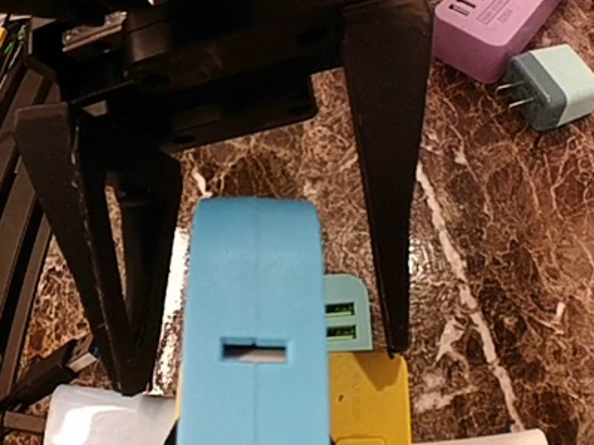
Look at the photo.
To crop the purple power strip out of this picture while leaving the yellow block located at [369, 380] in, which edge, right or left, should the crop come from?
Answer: right
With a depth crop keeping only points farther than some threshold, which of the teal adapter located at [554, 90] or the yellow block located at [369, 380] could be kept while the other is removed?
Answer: the teal adapter
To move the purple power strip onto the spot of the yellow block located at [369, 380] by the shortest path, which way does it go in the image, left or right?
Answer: left
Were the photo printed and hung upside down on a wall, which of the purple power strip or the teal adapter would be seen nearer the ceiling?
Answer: the teal adapter
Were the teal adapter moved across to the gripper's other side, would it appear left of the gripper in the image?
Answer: yes
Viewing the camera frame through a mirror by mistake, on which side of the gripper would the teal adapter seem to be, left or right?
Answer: left
